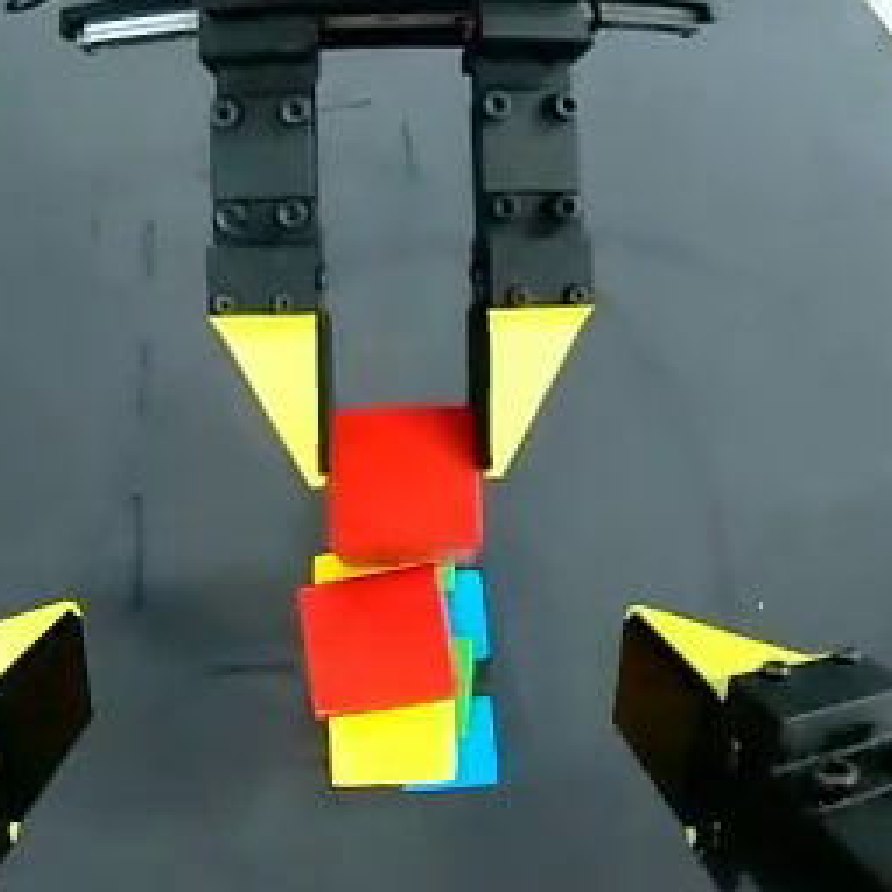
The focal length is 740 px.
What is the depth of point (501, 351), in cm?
14.6
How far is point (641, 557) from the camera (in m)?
0.26
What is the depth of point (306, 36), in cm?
13.6
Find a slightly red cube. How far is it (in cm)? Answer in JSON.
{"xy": [404, 463], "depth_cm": 15.4}
